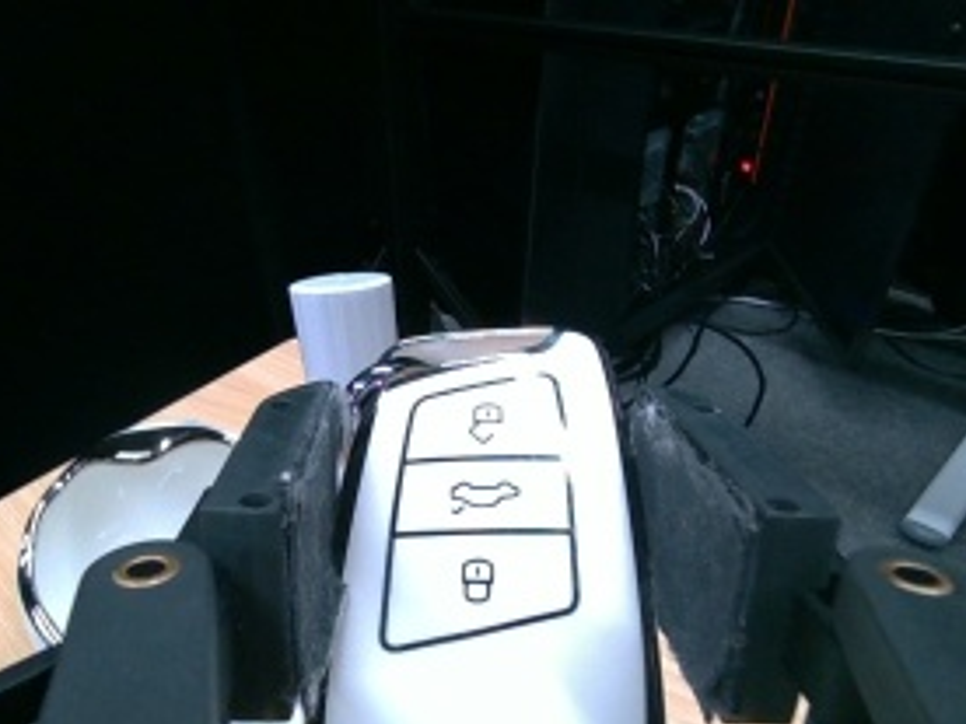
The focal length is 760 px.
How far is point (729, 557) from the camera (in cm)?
7.6
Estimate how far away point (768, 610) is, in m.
0.07
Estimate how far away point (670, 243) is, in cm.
163.1
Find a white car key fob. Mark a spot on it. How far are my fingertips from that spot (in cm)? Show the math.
Where the fingertips would meet: at (481, 477), depth ≈ 11.2 cm
White car key fob: at (488, 722), depth ≈ 8.2 cm
Ahead = object depth - fingertip depth = 8.2 - 11.2 = -3.0 cm
Right of the fingertips ≈ -0.2 cm
Down from the fingertips ≈ 2.4 cm
Straight-line distance = sqrt(ahead^2 + right^2 + down^2) = sqrt((-3.0)^2 + (-0.2)^2 + 2.4^2) = 3.8 cm
